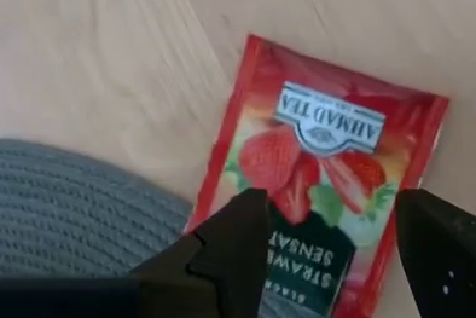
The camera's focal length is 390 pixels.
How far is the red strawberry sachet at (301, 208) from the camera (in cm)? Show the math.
Physical size ≈ 7.2 cm
Opposite edges: (274, 291), (348, 70)
Apparent size = √((348 − 274)² + (291 − 70)²) = 233 px
Depth = focal length × physical size ÷ apparent size = 390 × 7.2 ÷ 233 = 12.1 cm
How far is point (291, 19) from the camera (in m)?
0.12
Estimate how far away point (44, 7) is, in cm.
14.2
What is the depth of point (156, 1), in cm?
13.2
